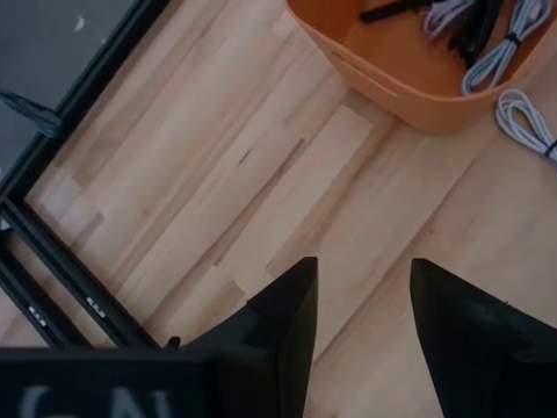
**Question:** Estimate the distance from the fingertips to the orange bin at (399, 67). Use a full sentence.
**Answer:** The gap between the jaw tips and the orange bin is about 0.306m.

